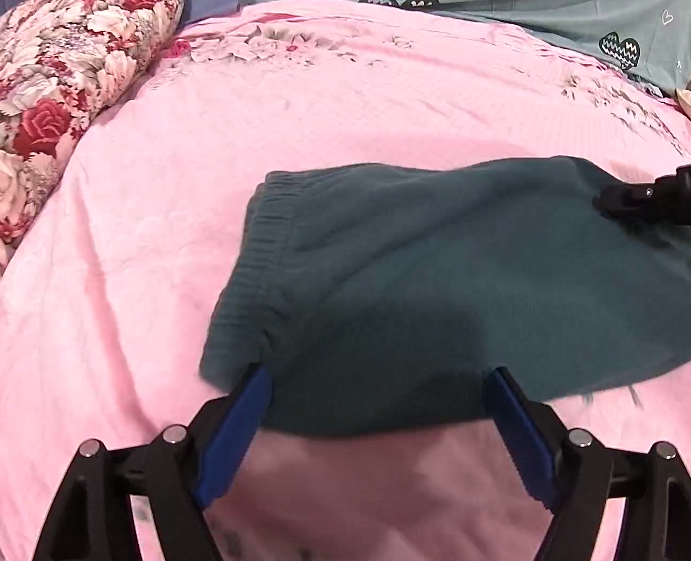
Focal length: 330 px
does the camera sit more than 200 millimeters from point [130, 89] yes
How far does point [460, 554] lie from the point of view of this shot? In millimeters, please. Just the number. 77
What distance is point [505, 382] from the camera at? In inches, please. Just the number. 3.7
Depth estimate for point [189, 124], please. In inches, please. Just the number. 9.4
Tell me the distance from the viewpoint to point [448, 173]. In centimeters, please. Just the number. 16.1
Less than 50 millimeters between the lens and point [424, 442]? no
